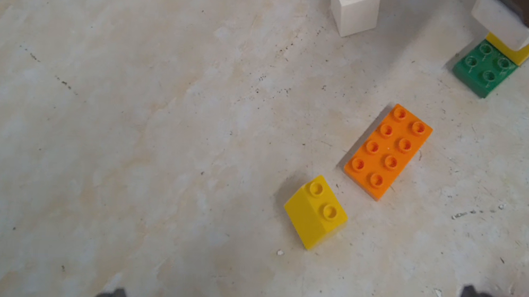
What would the orange brick measure tip to tip? Report lengths in cm. Tell me briefly. Roughly 6.2 centimetres at its longest.
Camera-to-orange brick range? Report lengths in cm. Tell me briefly. 24.7 centimetres.
